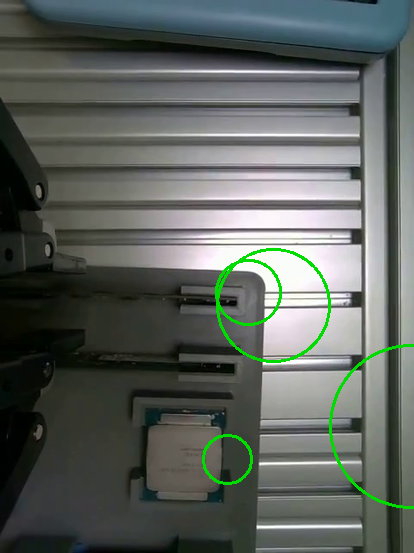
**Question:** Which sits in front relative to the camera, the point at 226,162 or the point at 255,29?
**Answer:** point at 255,29

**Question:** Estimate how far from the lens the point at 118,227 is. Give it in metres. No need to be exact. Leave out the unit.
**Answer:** 0.21

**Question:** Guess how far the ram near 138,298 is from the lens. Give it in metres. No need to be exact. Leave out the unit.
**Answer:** 0.20

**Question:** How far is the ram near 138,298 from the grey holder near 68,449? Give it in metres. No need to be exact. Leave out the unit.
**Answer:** 0.10

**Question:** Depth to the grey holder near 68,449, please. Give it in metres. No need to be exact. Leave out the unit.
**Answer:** 0.20

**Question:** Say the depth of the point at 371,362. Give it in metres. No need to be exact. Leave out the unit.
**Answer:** 0.21

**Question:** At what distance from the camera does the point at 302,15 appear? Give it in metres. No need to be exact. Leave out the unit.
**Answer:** 0.18

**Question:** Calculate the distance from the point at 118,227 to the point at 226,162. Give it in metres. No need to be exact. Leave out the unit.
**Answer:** 0.08

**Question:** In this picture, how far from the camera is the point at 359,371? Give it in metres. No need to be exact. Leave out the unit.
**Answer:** 0.21

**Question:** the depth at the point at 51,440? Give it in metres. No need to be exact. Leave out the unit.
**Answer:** 0.20

